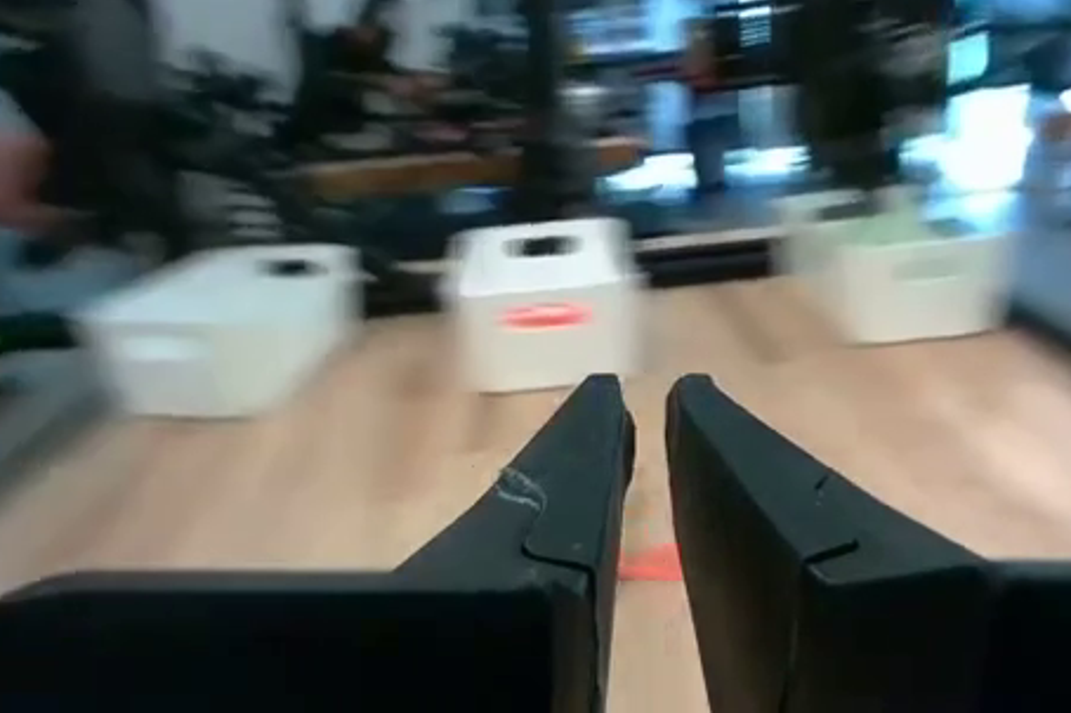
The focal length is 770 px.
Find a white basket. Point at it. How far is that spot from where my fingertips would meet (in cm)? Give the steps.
Where the fingertips would meet: pixel (659, 420), depth: about 10.9 cm
White basket: pixel (213, 336), depth: about 54.8 cm
Ahead = object depth - fingertip depth = 54.8 - 10.9 = 43.9 cm
Right of the fingertips: about -27.6 cm
Down from the fingertips: about 1.5 cm
Straight-line distance = sqrt(ahead^2 + right^2 + down^2) = sqrt(43.9^2 + (-27.6)^2 + 1.5^2) = 51.9 cm
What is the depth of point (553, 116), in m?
0.716
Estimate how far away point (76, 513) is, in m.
0.464
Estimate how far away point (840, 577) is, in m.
0.057
